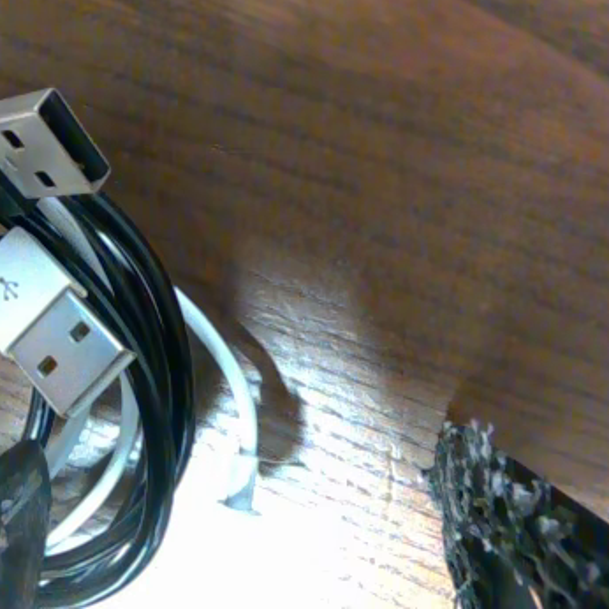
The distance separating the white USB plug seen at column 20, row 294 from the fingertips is 4.7cm.
